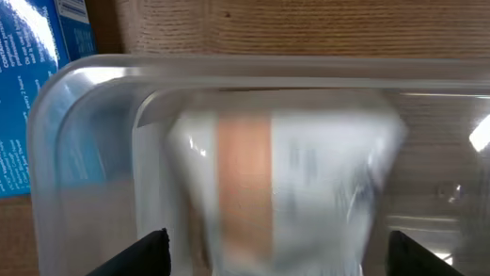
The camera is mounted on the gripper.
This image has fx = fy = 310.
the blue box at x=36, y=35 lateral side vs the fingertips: left
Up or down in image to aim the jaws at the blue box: up
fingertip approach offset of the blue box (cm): 6.1
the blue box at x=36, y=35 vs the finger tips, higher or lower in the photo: higher
